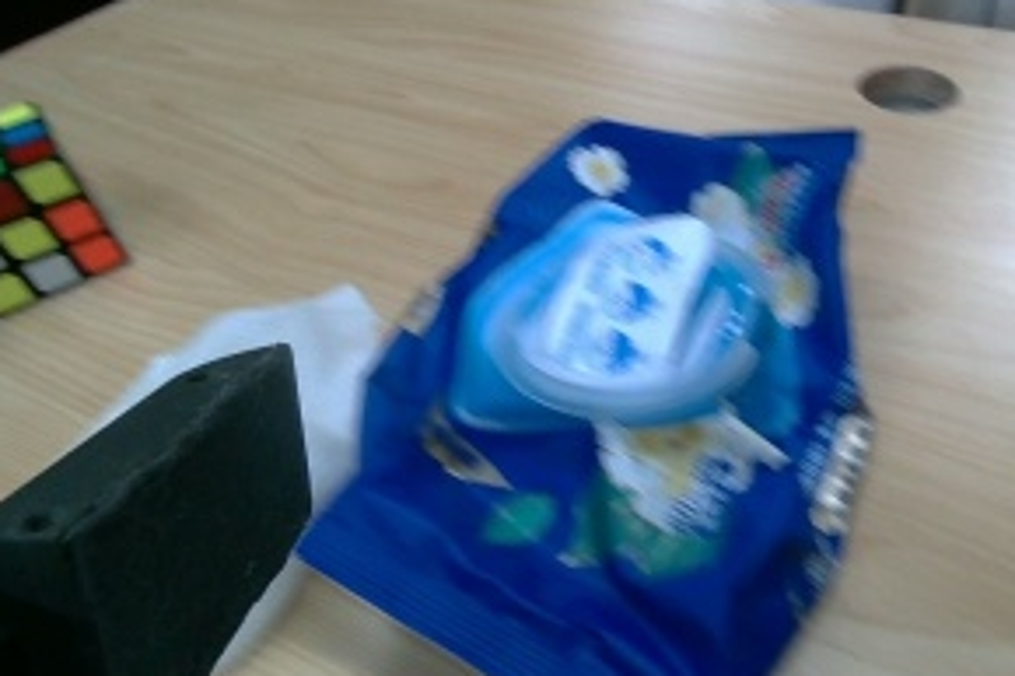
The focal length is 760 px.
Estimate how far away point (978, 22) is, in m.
1.527
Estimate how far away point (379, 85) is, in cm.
43.3
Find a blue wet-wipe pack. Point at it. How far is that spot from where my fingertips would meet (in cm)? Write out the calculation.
Where the fingertips would meet: pixel (674, 366), depth ≈ 11.2 cm
Blue wet-wipe pack: pixel (586, 520), depth ≈ 20.3 cm
Forward = object depth − fingertip depth = 20.3 − 11.2 = 9.1 cm
Right of the fingertips ≈ -1.6 cm
Down from the fingertips ≈ 4.6 cm
Distance = √(forward² + right² + down²) = √(9.1² + (-1.6)² + 4.6²) = 10.3 cm
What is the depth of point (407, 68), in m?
0.446
